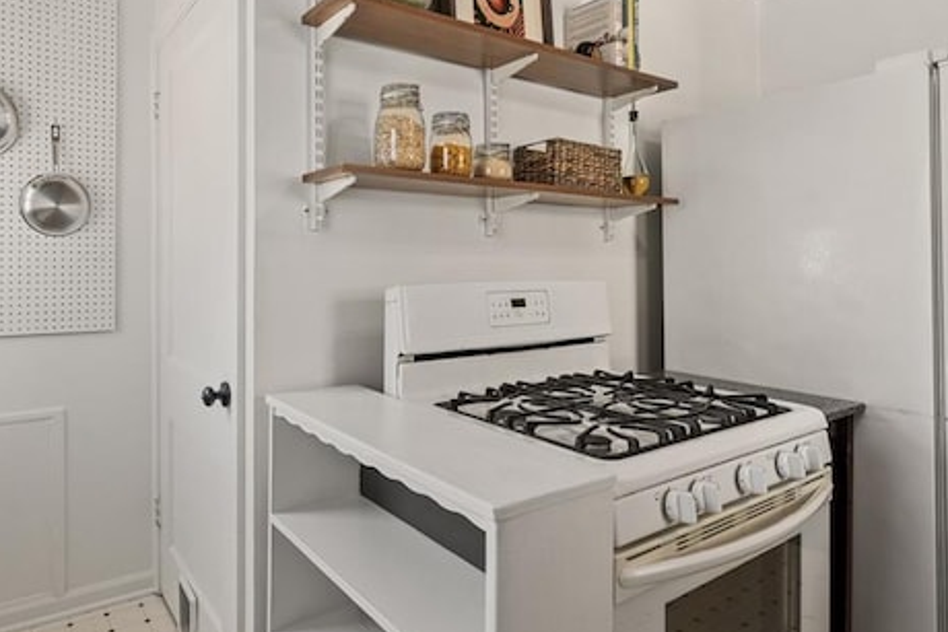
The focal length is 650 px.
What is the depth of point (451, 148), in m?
1.627
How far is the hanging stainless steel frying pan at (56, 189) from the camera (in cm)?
227.5
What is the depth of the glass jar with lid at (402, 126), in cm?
156.7
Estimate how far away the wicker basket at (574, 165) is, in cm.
188.5
